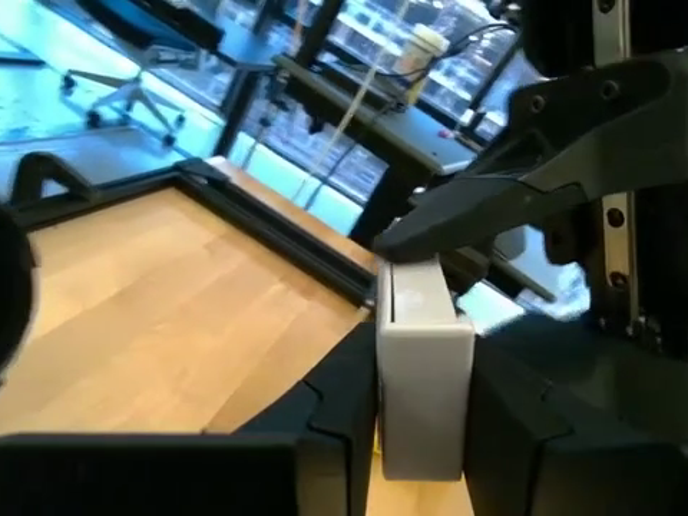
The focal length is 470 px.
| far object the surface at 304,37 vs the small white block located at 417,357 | the surface at 304,37 |
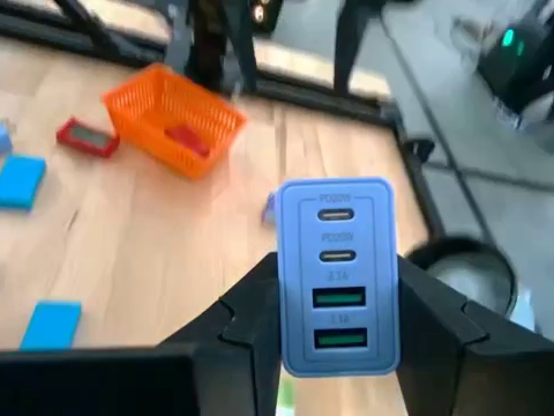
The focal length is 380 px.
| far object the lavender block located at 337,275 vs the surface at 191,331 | the lavender block located at 337,275 |
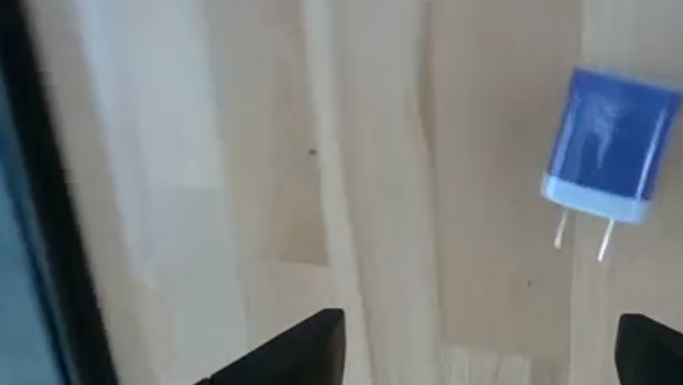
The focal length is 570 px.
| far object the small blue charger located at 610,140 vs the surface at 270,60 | the surface at 270,60 |
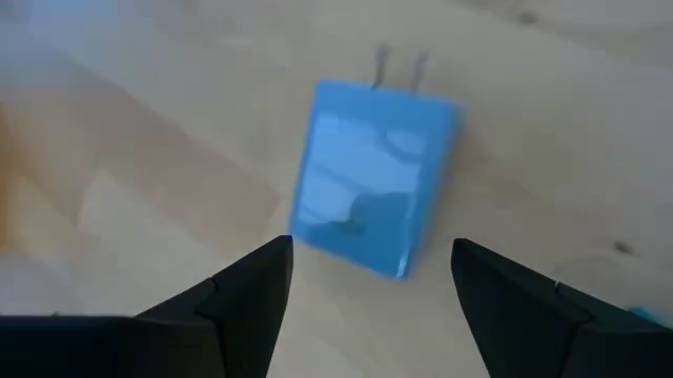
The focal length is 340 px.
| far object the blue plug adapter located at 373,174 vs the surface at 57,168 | the surface at 57,168 |
